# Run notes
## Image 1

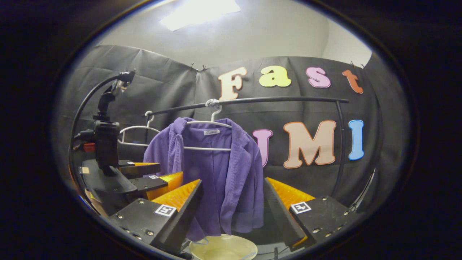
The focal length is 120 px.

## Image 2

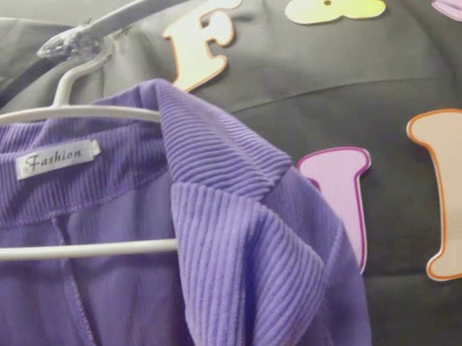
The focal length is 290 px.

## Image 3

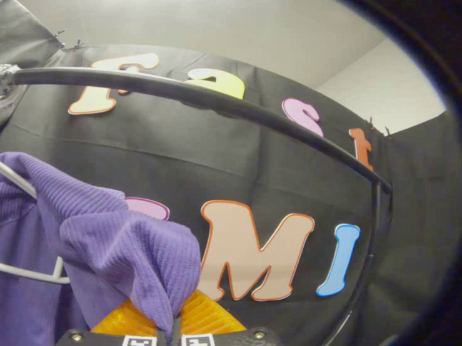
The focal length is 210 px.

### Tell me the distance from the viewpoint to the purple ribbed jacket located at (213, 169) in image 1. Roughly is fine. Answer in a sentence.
The camera is separated from the purple ribbed jacket located at (213, 169) in image 1 by 36 centimetres.

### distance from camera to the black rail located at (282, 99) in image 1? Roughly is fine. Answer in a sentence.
The black rail located at (282, 99) in image 1 sits 33 centimetres from the camera.

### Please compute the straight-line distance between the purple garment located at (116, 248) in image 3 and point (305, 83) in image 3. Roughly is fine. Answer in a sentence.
From the purple garment located at (116, 248) in image 3 to point (305, 83) in image 3 it is 115 centimetres.

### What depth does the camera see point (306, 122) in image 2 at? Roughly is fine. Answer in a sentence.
Along the camera's viewing axis, point (306, 122) in image 2 is 48 centimetres out.

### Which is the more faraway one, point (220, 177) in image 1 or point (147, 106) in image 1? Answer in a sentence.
Of point (220, 177) in image 1 and point (147, 106) in image 1, the one with the larger depth is point (147, 106) in image 1.

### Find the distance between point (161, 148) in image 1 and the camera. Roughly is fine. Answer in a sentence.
Point (161, 148) in image 1 has a depth from the camera of 29 centimetres.

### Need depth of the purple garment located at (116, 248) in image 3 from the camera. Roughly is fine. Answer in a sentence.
From where the picture was taken, the purple garment located at (116, 248) in image 3 is about 9 centimetres away.

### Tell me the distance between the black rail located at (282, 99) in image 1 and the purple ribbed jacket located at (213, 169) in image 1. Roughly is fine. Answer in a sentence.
The distance from the black rail located at (282, 99) in image 1 to the purple ribbed jacket located at (213, 169) in image 1 is 35 centimetres.

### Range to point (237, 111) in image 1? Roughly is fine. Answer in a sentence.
The depth of point (237, 111) in image 1 is 79 centimetres.

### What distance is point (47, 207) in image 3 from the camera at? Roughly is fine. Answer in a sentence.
Point (47, 207) in image 3 has a depth from the camera of 9 centimetres.

